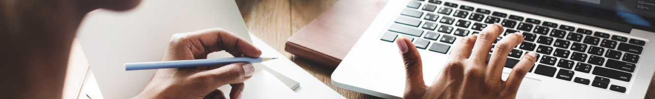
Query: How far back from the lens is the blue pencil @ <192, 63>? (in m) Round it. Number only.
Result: 0.53
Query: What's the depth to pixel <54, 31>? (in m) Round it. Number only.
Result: 0.55
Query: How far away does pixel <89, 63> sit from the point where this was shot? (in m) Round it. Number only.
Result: 0.56
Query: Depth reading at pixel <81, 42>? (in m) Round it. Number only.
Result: 0.56
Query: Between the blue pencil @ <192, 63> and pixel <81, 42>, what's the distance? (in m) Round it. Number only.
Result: 0.14
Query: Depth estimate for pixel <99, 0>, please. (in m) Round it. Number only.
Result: 0.58
